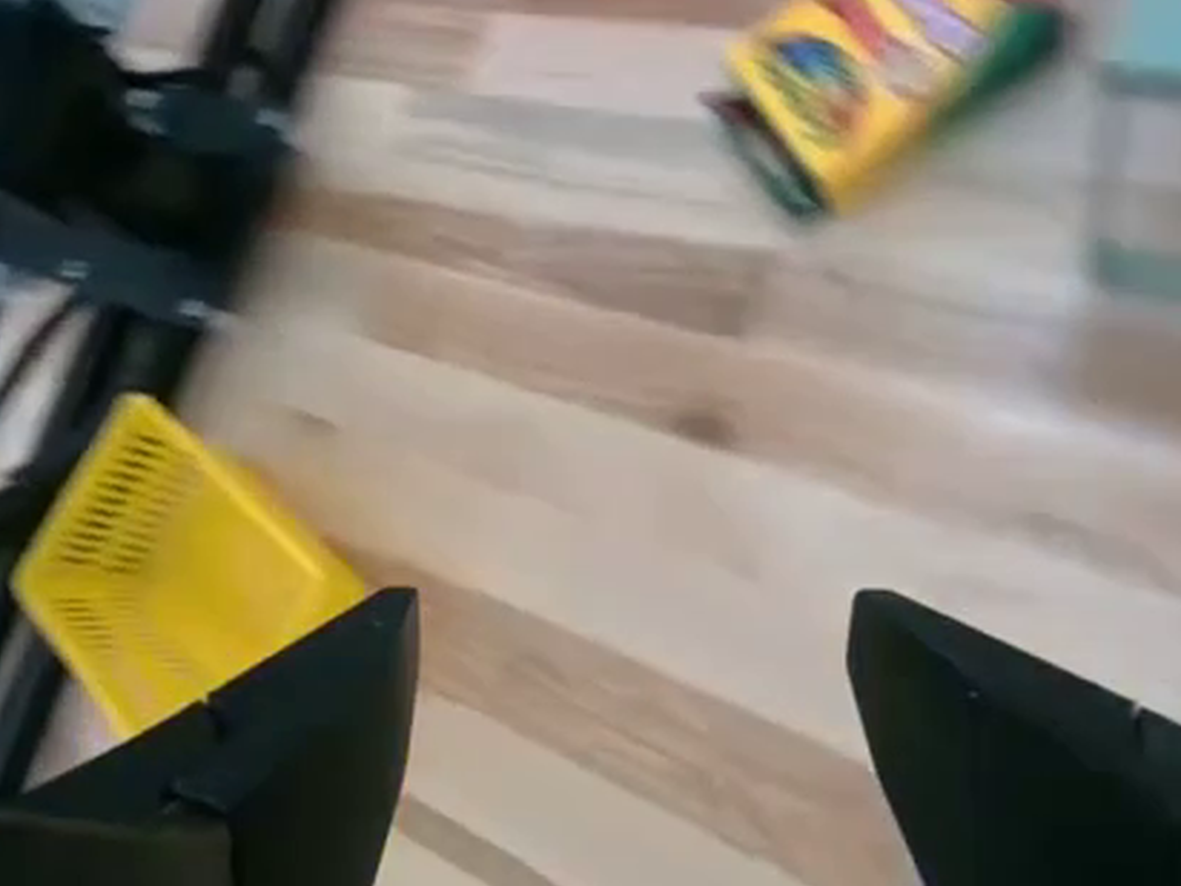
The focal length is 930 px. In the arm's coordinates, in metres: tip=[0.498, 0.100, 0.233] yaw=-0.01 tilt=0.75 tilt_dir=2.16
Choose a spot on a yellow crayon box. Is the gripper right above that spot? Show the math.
Yellow crayon box: pixel (927, 27)
Spot straight below the gripper: (908, 668)
Offset right in the picture ≈ 0.029 m
Offset up in the picture ≈ 0.224 m
Picture right, in the arm's axes = (cos(yaw), sin(yaw)) = (cos(-0.01), sin(-0.01)) = (1.000, -0.010)
Picture up, in the arm's axes = (-sin(yaw), cos(yaw)) = (0.010, 1.000)
Move = offset right × picture right + offset up × picture up = 0.029 × (1.000, -0.010) + 0.224 × (0.010, 1.000) = (0.031, 0.224) m
New position = tip + move = (0.498, 0.100) + (0.031, 0.224) = (0.529, 0.324) m
Length of the move = √(0.031² + 0.224²) = 0.226 m
Lined up (within 0.02 m)? 0.226 ≥ 0.02, so no
